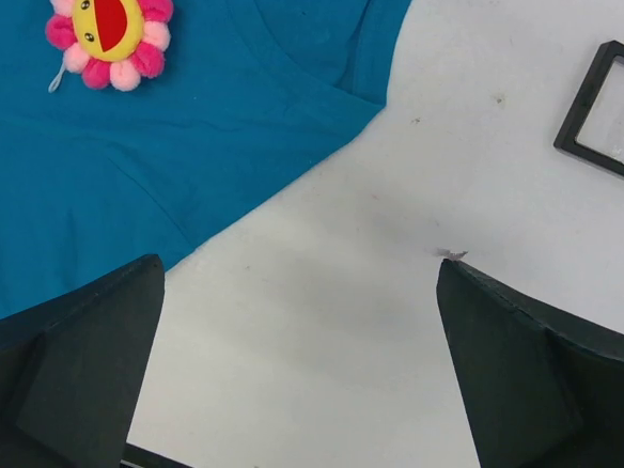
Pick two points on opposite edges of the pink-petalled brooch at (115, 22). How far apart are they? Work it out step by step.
Physical size ≈ 6.5 cm
Endpoints: (47, 23), (168, 22)
Apparent size = √((168 - 47)² + (23 - 22)²) = 121 px
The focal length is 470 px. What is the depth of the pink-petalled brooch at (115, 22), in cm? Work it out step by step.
Distance from the camera = focal length × physical size / apparent size = 470 × 6.5 / 121 = 25.2 cm
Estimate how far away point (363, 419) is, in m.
0.33
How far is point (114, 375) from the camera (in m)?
0.11
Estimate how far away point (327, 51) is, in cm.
26.3
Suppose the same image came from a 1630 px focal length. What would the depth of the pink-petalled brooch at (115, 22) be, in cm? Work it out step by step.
Distance from the camera = focal length × physical size / apparent size = 1630 × 6.5 / 121 = 87.6 cm
